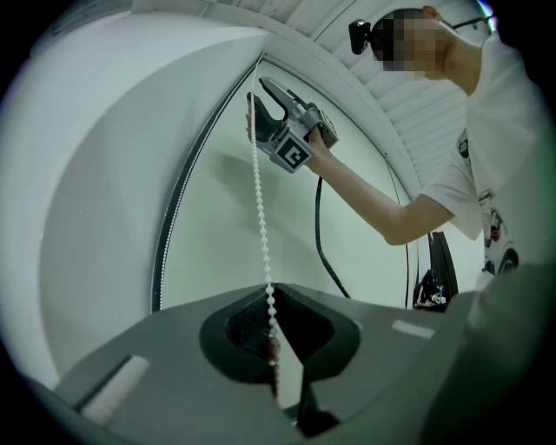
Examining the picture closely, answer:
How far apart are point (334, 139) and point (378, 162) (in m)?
1.155

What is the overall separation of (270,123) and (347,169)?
0.174 metres

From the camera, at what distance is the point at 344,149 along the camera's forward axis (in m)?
0.628

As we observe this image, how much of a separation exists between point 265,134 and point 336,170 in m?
0.150

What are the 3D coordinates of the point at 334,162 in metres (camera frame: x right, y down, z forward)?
(0.113, -0.113, 0.229)

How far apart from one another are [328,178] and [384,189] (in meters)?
0.961

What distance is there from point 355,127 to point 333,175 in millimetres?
1200

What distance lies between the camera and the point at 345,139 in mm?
687

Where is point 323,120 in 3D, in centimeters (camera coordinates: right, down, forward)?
(8.4, -18.2, 19.5)

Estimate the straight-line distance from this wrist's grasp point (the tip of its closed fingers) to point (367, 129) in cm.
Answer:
154.9

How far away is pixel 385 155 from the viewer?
1.194 metres

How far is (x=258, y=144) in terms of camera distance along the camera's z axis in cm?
22.7

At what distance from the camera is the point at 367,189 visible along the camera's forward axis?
0.737 feet

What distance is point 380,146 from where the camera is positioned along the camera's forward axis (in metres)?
1.110

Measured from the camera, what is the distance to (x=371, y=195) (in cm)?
22.4

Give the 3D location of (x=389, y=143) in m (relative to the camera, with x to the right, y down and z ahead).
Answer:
(1.281, -0.880, 1.085)

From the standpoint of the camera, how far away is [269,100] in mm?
448

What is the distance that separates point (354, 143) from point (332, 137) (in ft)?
2.478

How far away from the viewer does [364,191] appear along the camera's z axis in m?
0.225
